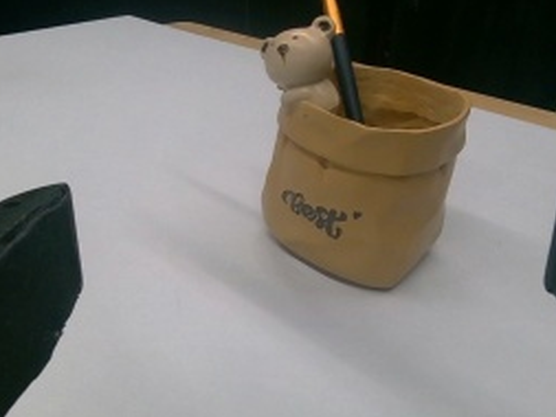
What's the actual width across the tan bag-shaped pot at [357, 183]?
0.073 m

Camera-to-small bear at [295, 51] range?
0.183 m

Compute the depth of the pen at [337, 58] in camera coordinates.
0.197 m

